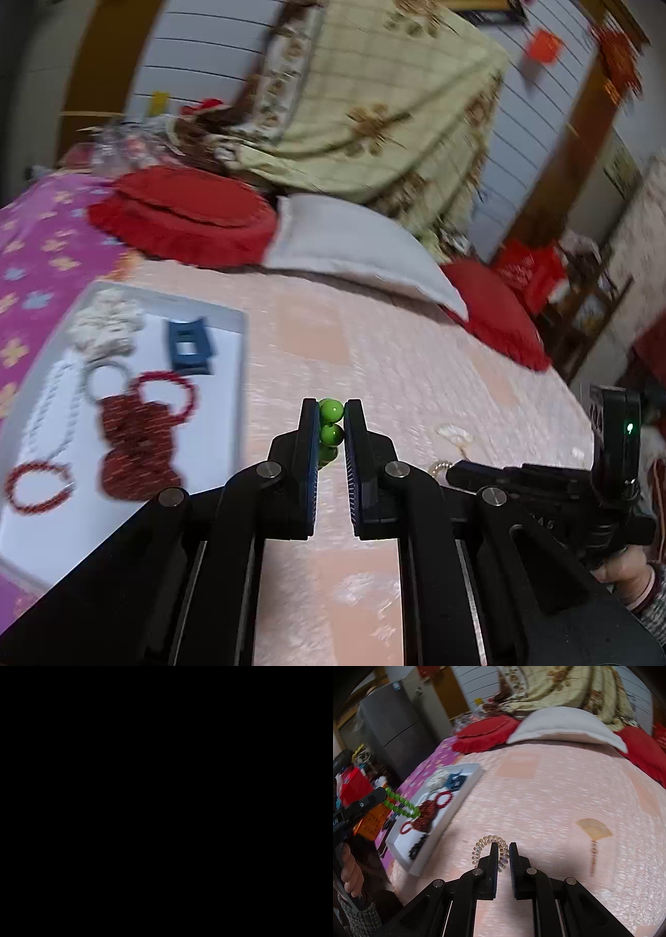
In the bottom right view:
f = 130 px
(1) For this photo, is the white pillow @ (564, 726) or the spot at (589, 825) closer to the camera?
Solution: The spot at (589, 825)
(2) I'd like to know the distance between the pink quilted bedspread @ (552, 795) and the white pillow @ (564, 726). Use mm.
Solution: 262 millimeters
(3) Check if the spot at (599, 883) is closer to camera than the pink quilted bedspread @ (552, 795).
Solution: Yes
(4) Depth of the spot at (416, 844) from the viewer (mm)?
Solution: 258 millimeters
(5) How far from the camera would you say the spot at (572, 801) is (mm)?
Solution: 229 millimeters
